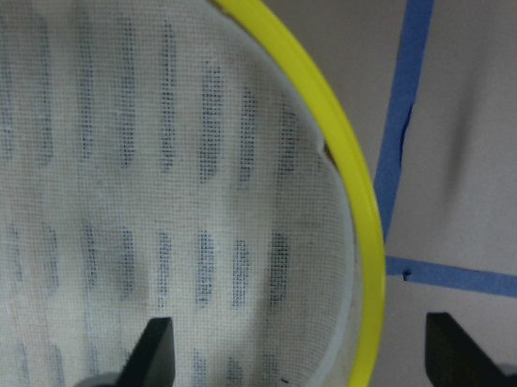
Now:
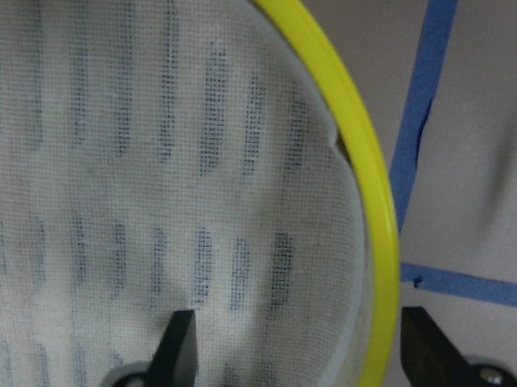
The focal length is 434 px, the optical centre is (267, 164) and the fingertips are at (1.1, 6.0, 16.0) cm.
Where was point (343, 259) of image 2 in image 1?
[335, 256]
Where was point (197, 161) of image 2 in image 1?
[197, 169]
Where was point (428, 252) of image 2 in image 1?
[415, 246]
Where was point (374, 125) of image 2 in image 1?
[355, 132]
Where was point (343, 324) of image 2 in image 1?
[337, 315]
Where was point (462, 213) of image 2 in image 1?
[444, 209]
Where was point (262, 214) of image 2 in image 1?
[259, 217]
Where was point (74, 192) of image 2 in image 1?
[84, 202]
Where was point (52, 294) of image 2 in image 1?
[65, 298]
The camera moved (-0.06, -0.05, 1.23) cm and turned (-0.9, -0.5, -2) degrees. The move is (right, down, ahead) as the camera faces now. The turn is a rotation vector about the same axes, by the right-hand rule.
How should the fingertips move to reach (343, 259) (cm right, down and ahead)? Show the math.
Match in image 1: (335, 256)
Lens distortion: small
Without the rotation = (335, 256) rotated by (0.9, 0.5, 2) degrees = (336, 251)
Parallax in y = 251 − 259 = -8 px, too small to triangulate
Estimated depth ≈ 14.0 cm
Right of the camera = (x − centre x) × depth ÷ focal length = (343 − 267) × 14.0 ÷ 434 = 2.5 cm
Down from the camera = (y − centre y) × depth ÷ focal length = (259 − 164) × 14.0 ÷ 434 = 3.1 cm
Offset = (right, down, depth) − fingertips = (2.5, 3.1, 14.0) − (1.1, 6.0, 16.0) = (1.4, -2.9, -2.0) cm
Would the fingertips close on that exact spot? no
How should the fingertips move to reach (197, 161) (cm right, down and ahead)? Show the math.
Match in image 1: (197, 169)
Lens distortion: small
Without the rotation = (197, 169) rotated by (0.9, 0.5, 2) degrees = (201, 160)
Parallax in x = 201 − 197 = 4 px, too small to triangulate
Estimated depth ≈ 14.1 cm
Right of the camera = (x − centre x) × depth ÷ focal length = (197 − 267) × 14.1 ÷ 434 = -2.3 cm
Down from the camera = (y − centre y) × depth ÷ focal length = (161 − 164) × 14.1 ÷ 434 = -0.1 cm
Offset = (right, down, depth) − fingertips = (-2.3, -0.1, 14.1) − (1.1, 6.0, 16.0) = (-3.4, -6.1, -1.9) cm
Would the fingertips close on that exact spot? no
